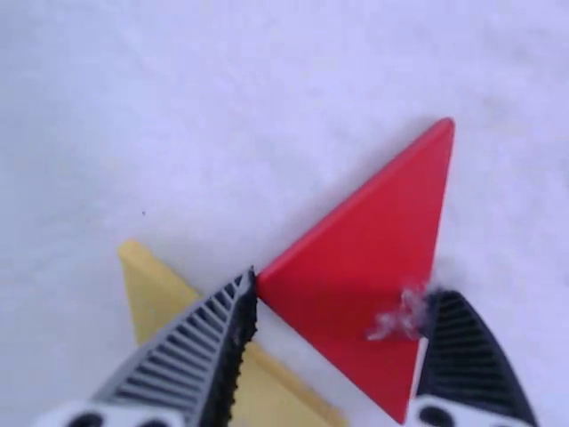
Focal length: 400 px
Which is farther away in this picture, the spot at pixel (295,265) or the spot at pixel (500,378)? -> the spot at pixel (295,265)
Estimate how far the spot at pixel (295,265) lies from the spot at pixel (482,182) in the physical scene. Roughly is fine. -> around 53 mm
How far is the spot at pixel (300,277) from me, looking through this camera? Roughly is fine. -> around 114 mm
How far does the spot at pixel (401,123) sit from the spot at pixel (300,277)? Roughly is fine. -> around 49 mm
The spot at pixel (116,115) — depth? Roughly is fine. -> around 103 mm
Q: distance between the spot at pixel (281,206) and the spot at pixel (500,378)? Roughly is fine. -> around 64 mm
